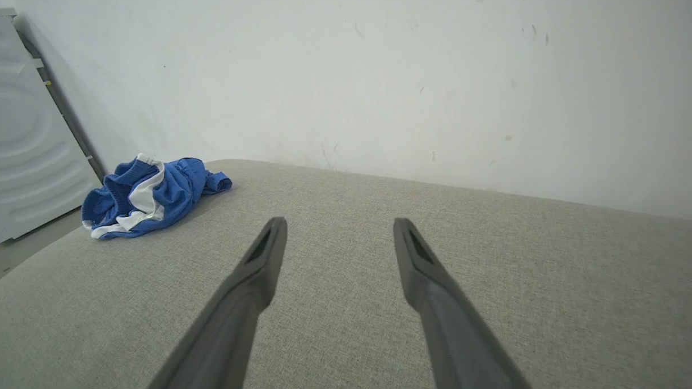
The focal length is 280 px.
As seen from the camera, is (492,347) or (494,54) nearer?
(492,347)

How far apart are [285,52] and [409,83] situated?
0.925 ft

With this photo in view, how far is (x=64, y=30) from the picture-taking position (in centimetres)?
98.6

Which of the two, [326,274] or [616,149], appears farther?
[616,149]

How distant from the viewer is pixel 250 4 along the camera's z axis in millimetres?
573

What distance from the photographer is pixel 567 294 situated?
0.24 meters

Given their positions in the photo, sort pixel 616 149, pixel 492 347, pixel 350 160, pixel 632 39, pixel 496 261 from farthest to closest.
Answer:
1. pixel 350 160
2. pixel 616 149
3. pixel 632 39
4. pixel 496 261
5. pixel 492 347

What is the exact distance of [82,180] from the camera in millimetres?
1399

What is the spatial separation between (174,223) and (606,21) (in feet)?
2.11

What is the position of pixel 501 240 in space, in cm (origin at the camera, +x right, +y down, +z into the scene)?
(16.7, 4.9, 30.4)

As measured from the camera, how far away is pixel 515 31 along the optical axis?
15.62 inches

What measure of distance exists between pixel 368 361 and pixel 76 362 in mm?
270

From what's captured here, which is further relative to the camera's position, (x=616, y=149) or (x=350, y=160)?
(x=350, y=160)

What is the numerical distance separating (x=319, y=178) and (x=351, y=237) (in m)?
0.20

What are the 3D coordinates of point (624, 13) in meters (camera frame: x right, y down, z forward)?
(0.351, -0.229, 0.332)

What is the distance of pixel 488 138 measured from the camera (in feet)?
1.62

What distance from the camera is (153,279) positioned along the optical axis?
30.6 centimetres

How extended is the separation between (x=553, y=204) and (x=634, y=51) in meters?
0.23

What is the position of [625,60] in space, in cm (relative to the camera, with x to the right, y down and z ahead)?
(37.2, -17.8, 35.6)

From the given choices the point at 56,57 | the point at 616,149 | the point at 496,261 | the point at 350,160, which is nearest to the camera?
the point at 496,261

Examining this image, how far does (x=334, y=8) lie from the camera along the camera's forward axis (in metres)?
0.50

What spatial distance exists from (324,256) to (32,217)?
1755 millimetres

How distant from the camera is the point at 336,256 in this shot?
300 mm
